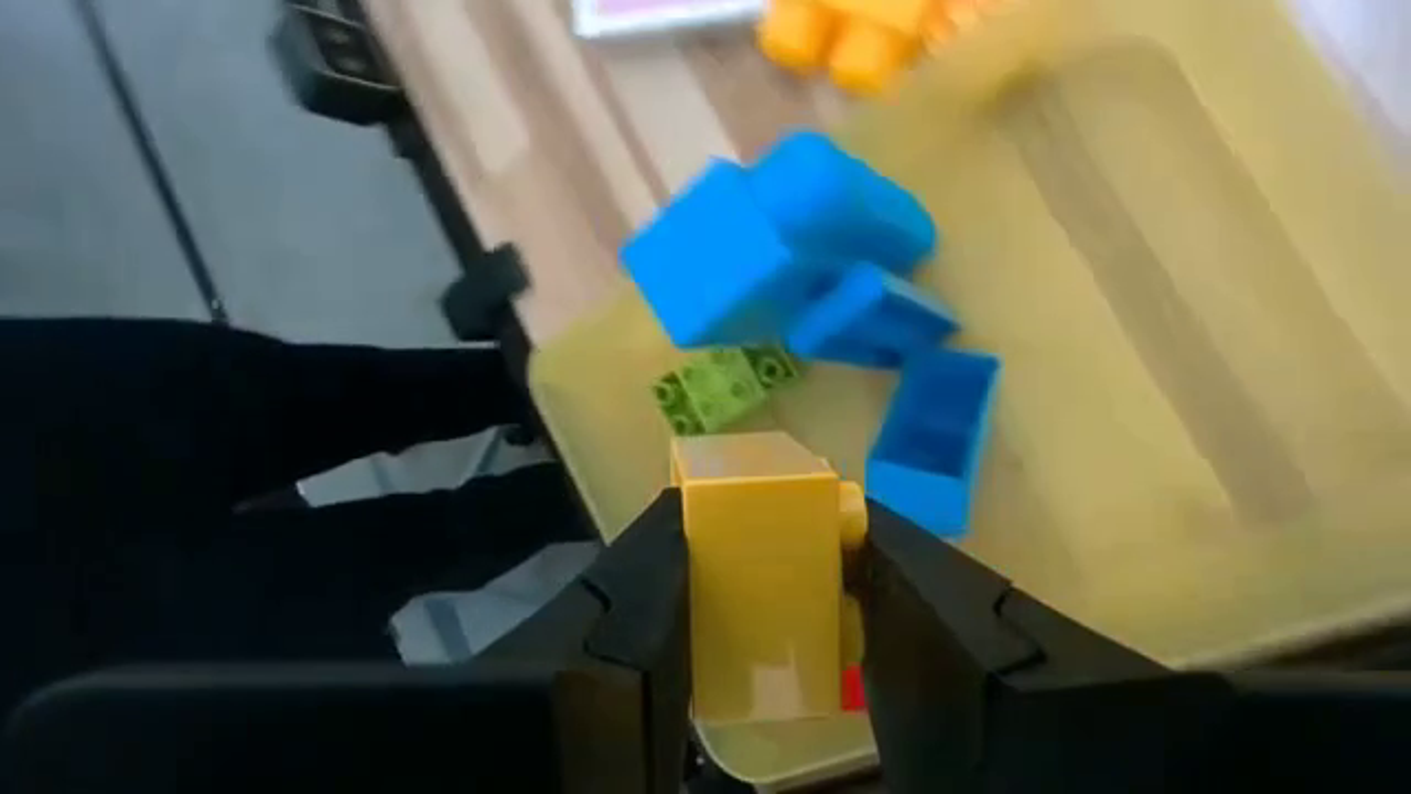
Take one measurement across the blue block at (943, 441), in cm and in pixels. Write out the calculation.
True size ≈ 3.2 cm
Edge pixels: (882, 427), (981, 450)
Size in the image = √((981 − 882)² + (450 − 427)²) = 102 px
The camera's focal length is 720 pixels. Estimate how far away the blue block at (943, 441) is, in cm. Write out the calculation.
Distance from the camera = focal length × true size / size in the image = 720 × 3.2 / 102 = 22.6 cm
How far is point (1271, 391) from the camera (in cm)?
23.3
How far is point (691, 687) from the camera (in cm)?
8.7
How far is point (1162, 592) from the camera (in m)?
0.252
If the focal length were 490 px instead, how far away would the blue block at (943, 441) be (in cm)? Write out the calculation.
Distance from the camera = focal length × true size / size in the image = 490 × 3.2 / 102 = 15.4 cm
